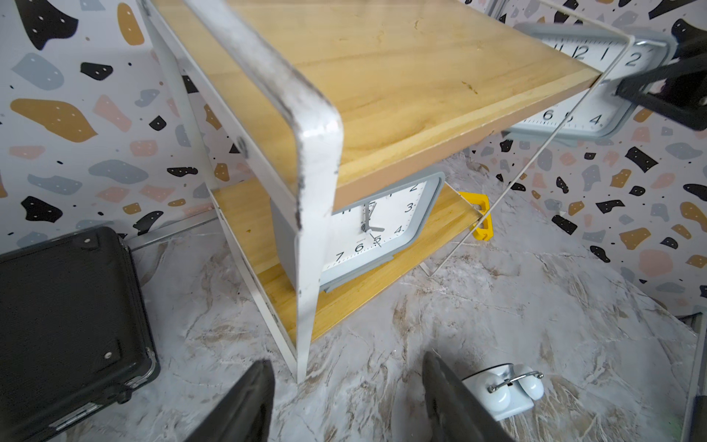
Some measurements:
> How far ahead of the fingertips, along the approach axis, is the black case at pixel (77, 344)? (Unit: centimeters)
12.2 cm
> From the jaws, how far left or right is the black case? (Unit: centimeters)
29.0 cm left
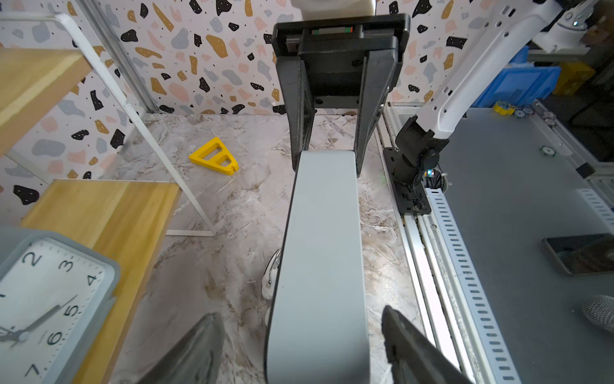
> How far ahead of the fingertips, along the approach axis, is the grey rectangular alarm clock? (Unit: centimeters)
8.1 cm
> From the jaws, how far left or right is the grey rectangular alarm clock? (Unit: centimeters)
22.2 cm left
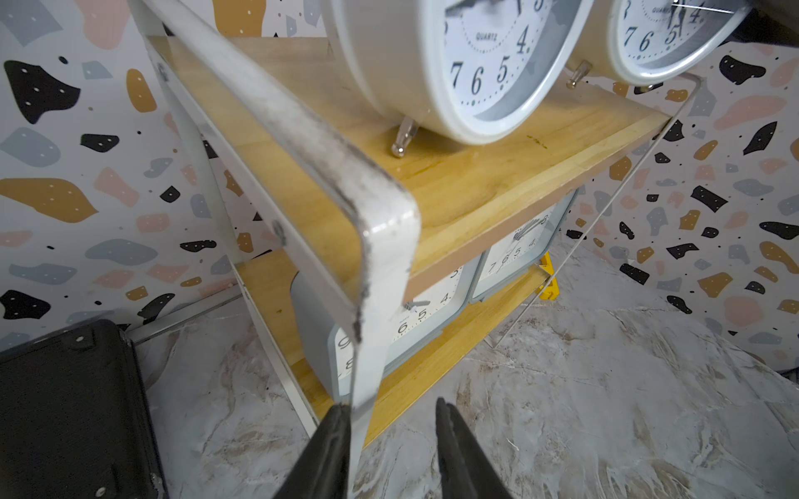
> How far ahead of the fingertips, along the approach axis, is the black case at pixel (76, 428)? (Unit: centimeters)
9.9 cm
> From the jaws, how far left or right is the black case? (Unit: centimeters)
28.9 cm left
